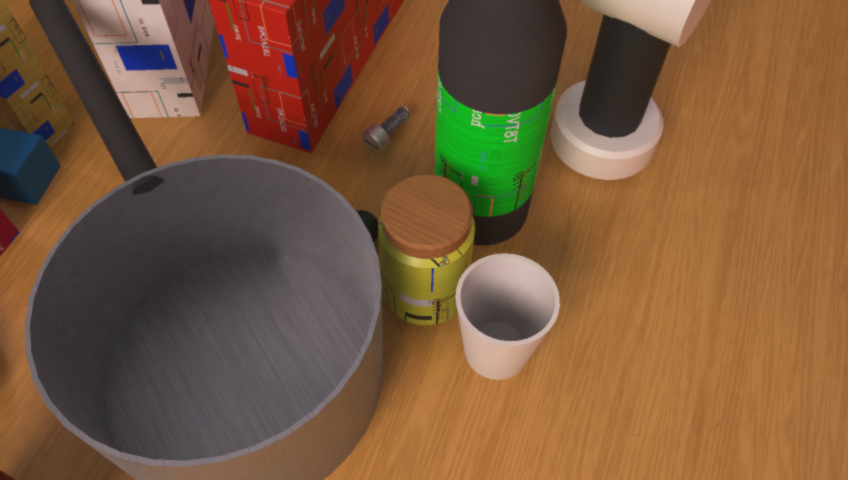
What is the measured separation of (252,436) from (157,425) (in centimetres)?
6.4

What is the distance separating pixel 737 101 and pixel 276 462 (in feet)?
1.654

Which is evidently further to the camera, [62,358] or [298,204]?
[298,204]

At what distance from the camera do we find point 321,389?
0.516 meters

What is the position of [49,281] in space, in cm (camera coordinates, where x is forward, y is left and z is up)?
(44.3, 22.0, -2.4)

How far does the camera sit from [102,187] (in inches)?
24.07

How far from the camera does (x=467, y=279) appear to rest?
19.03 inches

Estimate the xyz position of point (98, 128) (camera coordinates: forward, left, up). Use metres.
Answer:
(0.491, 0.212, 0.073)

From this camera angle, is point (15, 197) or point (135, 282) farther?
point (15, 197)

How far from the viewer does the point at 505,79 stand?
1.420 ft

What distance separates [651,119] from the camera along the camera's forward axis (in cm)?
60.9

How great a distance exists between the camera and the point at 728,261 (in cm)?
57.8

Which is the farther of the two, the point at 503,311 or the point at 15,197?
the point at 15,197

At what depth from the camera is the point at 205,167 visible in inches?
19.20

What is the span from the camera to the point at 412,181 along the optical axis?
48.4 centimetres

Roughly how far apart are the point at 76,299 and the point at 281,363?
0.139 meters

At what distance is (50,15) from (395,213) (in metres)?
0.278
